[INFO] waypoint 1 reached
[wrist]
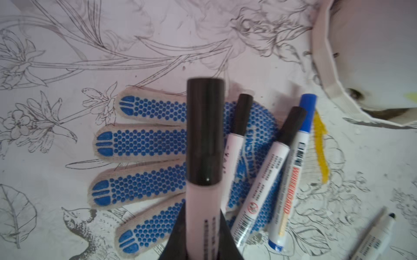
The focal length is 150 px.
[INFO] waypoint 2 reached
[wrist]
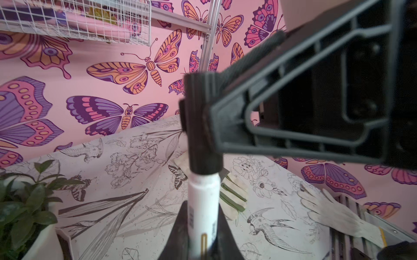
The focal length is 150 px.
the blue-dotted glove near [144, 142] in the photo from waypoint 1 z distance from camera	12.7 centimeters
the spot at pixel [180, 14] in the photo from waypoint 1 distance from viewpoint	14.2 centimeters
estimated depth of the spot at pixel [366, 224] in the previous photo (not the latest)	16.3 centimeters
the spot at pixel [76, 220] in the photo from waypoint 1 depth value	12.5 centimeters
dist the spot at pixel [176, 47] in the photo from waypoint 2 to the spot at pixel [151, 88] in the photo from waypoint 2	19.4 centimeters
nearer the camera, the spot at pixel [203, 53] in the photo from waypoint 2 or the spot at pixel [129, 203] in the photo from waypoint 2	The spot at pixel [129, 203] in the photo from waypoint 2
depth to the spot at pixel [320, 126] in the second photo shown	7.1 centimeters
